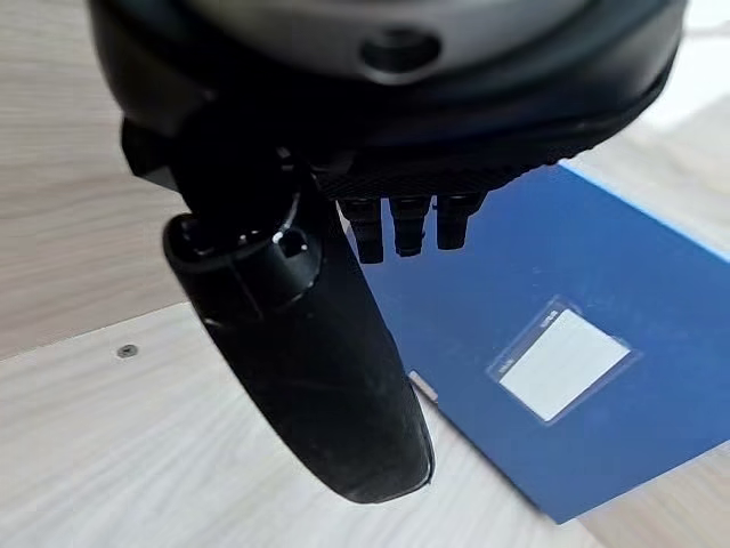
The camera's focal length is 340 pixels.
**how far away is the spot at pixel column 380, row 461 from the camera in this shot
No need to be exact.**
~82 millimetres.

**From the spot at pixel column 583, row 468, how far is the spot at pixel column 193, row 325? No need to be exact.**
~334 millimetres.

**Between the spot at pixel column 502, row 164 and the spot at pixel column 583, row 418, which is further from where the shot was taken?**
The spot at pixel column 583, row 418.

**Which of the spot at pixel column 193, row 325 and the spot at pixel column 583, row 468 is at the greater distance from the camera?**
The spot at pixel column 193, row 325.

**What depth does the camera see the spot at pixel column 110, row 347 at? No need to be exact.**
~278 millimetres.

**distance the spot at pixel column 380, row 461 and the spot at pixel column 583, row 418
No need to be exact.**
~215 millimetres.

**How far apart are the spot at pixel column 110, row 347 and the spot at pixel column 502, row 164 in real space, point to point? No need to be exact.**
~323 millimetres.

**What's the distance from my viewpoint to the spot at pixel column 325, row 381? No need to be exact.**
~67 millimetres.

